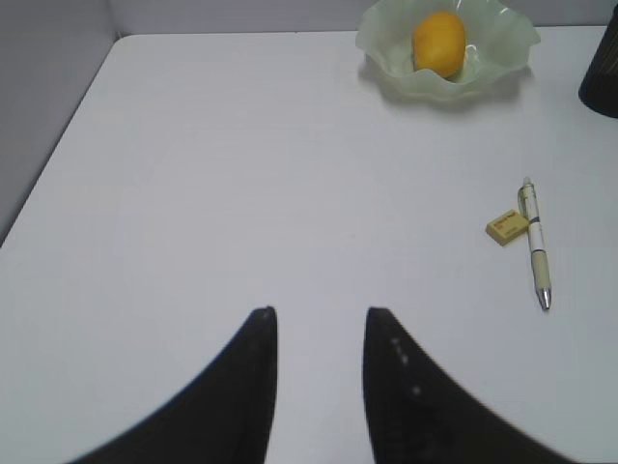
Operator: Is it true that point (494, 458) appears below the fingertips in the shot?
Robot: yes
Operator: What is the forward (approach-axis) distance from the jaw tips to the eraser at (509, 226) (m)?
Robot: approx. 0.294 m
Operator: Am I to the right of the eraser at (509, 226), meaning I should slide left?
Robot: no
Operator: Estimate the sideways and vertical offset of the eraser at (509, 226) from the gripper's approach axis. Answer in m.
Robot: 0.174 m right; 0.089 m down
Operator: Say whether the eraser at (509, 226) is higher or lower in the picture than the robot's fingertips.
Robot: higher
